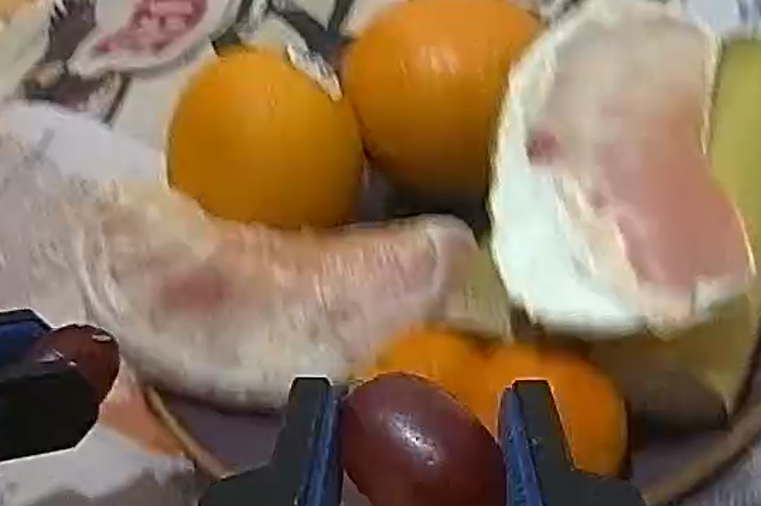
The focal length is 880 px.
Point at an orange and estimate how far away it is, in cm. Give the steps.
Pixel: (266, 137)
Edge pixels: (253, 224), (284, 50)
Size in pixels = sqrt((284 - 253)**2 + (224 - 50)**2) = 177 px
Real size ~ 4.8 cm
Depth = focal length * real size / size in pixels = 880 * 4.8 / 177 = 23.9 cm
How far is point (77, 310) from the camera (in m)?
0.257
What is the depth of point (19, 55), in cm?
39.0
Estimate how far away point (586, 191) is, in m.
0.178
